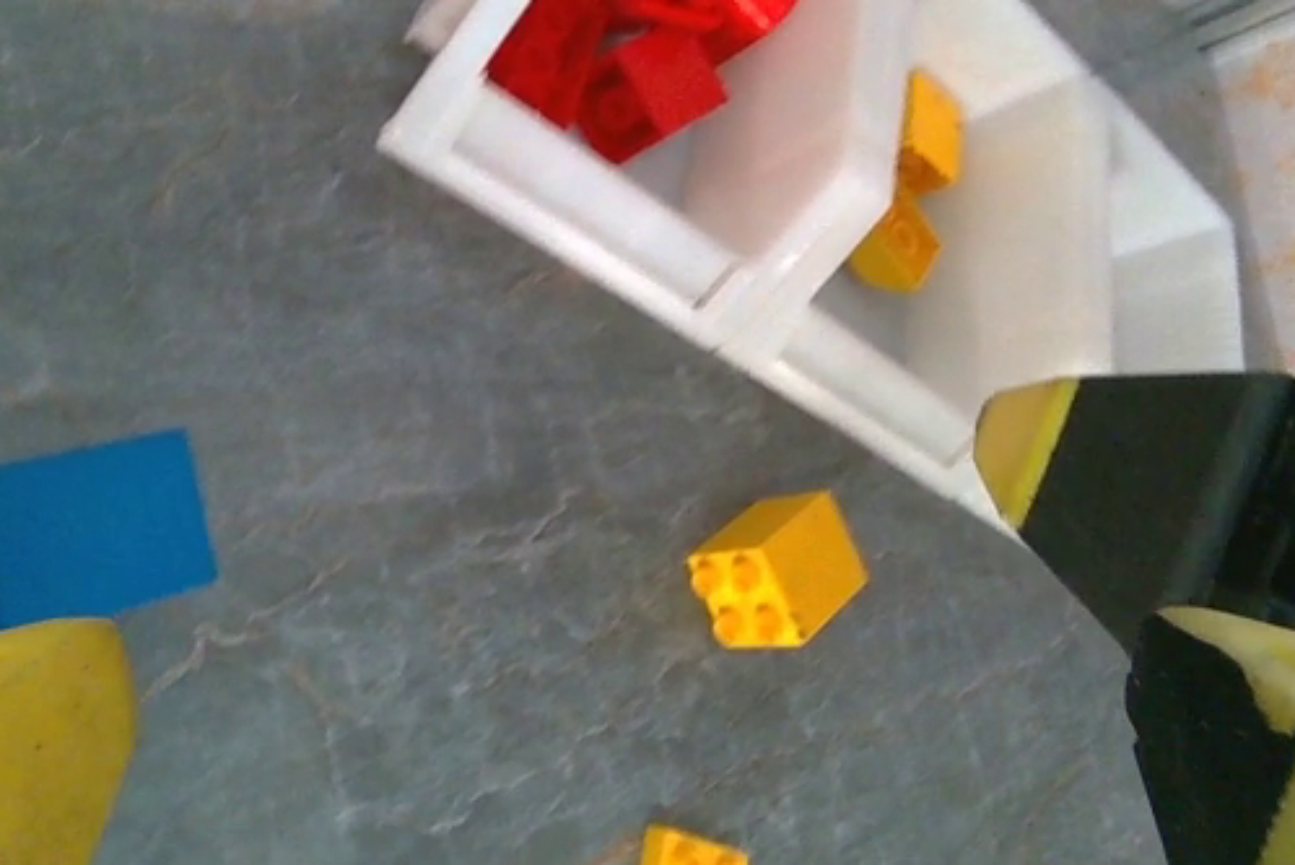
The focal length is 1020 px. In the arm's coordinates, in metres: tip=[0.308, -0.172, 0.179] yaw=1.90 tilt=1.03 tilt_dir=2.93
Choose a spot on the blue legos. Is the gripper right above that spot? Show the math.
Blue legos: at (73, 528)
Spot straight below the gripper: (117, 681)
Error right in the image ≈ -0.021 m
Error up in the image ≈ 0.026 m
Image right, in the arm's axes = (cos(yaw), sin(yaw)) = (cos(1.90), sin(1.90)) = (-0.323, 0.946)
Image up, in the arm's axes = (-sin(yaw), cos(yaw)) = (-0.946, -0.323)
Move = error right * image right + error up * image up = -0.021 * (-0.323, 0.946) + 0.026 * (-0.946, -0.323) = (-0.018, -0.028) m
Goal = tip + move = (0.308, -0.172) + (-0.018, -0.028) = (0.290, -0.200) m
Distance to move = sqrt((-0.018)^2 + (-0.028)^2) = 0.033 m
Lined up (within 0.02 m)? 0.033 >= 0.02, so no
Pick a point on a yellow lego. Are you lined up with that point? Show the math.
Yellow lego: at (777, 570)
Spot straight below the gripper: (117, 681)
Error right in the image ≈ 0.168 m
Error up in the image ≈ 0.029 m
Image right, in the arm's axes = (cos(yaw), sin(yaw)) = (cos(1.90), sin(1.90)) = (-0.323, 0.946)
Image up, in the arm's axes = (-sin(yaw), cos(yaw)) = (-0.946, -0.323)
Move = error right * image right + error up * image up = 0.168 * (-0.323, 0.946) + 0.029 * (-0.946, -0.323) = (-0.082, 0.150) m
Goal = tip + move = (0.308, -0.172) + (-0.082, 0.150) = (0.226, -0.022) m
Distance to move = sqrt((-0.082)^2 + 0.150^2) = 0.171 m
Lined up (within 0.02 m)? 0.171 >= 0.02, so no
